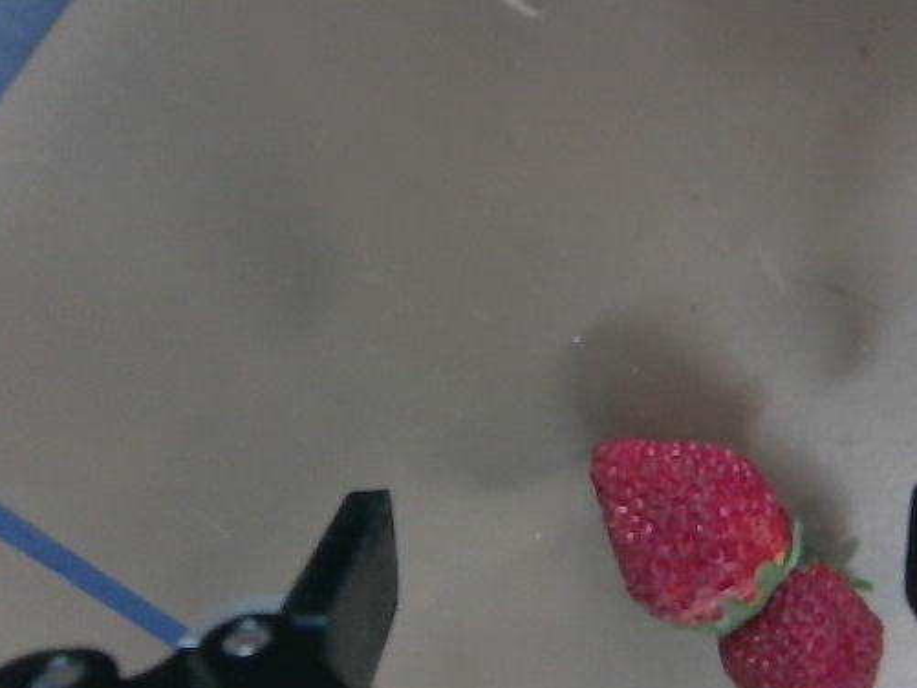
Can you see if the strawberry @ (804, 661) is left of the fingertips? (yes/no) No
